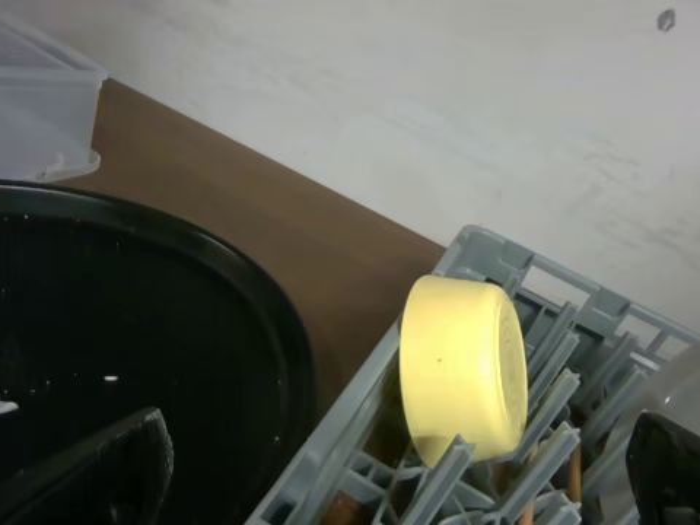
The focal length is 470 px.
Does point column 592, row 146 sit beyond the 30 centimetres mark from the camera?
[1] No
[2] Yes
2
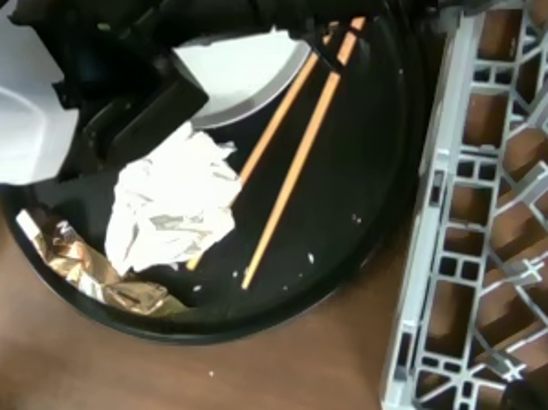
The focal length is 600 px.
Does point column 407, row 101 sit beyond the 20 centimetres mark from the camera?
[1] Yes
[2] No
1
